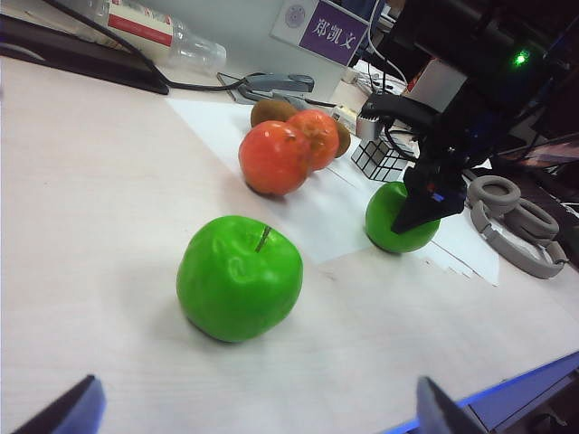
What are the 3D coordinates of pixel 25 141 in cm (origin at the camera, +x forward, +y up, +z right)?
(33.4, 6.2, -22.0)

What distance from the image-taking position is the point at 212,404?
236mm

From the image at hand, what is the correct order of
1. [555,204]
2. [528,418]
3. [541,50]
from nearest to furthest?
1. [541,50]
2. [555,204]
3. [528,418]

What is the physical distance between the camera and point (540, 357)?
45.0 centimetres

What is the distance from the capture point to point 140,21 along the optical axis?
531 mm

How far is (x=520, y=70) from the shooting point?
0.335m

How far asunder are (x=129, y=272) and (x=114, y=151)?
5.86 inches

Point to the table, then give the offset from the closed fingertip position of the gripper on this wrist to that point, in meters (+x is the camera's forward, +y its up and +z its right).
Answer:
(90,225), offset (0.201, 0.033, -0.139)

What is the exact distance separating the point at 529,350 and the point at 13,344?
1.551 ft

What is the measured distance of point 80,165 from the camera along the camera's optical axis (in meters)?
0.342

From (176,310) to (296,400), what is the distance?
0.097 metres

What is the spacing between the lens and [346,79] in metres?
1.115

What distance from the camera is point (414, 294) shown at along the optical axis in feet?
1.405

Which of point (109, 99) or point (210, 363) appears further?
point (109, 99)

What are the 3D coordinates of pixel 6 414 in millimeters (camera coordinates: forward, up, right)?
(185, -89, -132)

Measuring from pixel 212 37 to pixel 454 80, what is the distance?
588 mm

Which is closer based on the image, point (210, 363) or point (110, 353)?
point (110, 353)

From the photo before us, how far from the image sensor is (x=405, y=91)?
0.976 m
